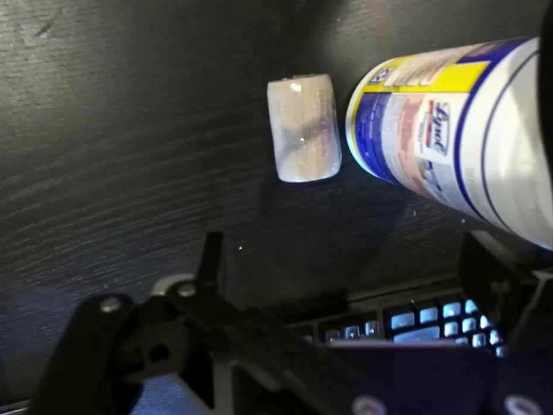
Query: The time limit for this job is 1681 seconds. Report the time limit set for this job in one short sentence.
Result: The time limit is 1681 seconds.
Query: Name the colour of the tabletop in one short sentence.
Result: The tabletop is black.
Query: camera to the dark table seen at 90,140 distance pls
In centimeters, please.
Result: 32.9 cm from the camera.
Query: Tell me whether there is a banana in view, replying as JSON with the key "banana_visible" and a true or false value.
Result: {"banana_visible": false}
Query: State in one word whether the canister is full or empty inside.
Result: Unknown
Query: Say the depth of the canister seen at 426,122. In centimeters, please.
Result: It's roughly 25.2 cm from the lens.
